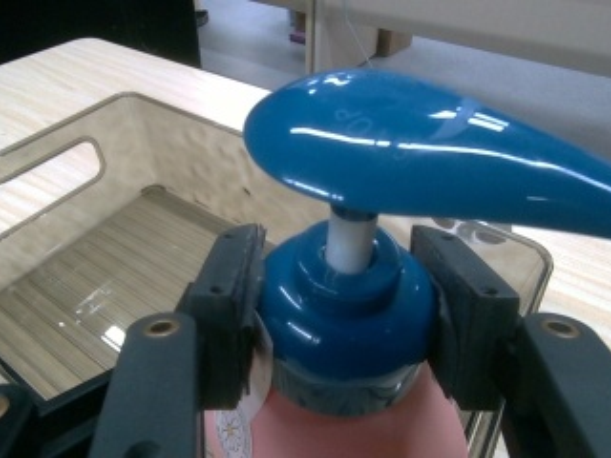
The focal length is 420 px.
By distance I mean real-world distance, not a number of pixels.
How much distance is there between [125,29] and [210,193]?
1294 mm

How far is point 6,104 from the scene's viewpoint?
410 mm

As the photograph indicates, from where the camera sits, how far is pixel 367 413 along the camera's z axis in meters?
0.072

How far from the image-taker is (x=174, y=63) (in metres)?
0.487

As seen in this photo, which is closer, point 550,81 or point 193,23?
point 193,23

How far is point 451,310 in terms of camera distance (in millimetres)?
76

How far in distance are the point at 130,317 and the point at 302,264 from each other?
0.199 metres

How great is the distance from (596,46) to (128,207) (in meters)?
1.458

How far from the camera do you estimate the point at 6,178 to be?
0.221m

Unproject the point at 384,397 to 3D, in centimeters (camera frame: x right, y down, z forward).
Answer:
(1.4, 2.9, 7.1)

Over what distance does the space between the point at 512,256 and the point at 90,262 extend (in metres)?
0.240

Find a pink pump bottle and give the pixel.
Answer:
[350, 420]

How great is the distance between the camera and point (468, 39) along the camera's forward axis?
55.33 inches

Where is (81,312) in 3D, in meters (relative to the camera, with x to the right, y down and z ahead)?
(-0.129, 0.048, 0.234)

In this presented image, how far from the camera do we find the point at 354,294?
0.062 meters

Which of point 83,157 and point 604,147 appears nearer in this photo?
point 83,157

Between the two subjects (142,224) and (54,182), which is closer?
(142,224)

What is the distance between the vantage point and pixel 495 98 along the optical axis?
6.135 ft
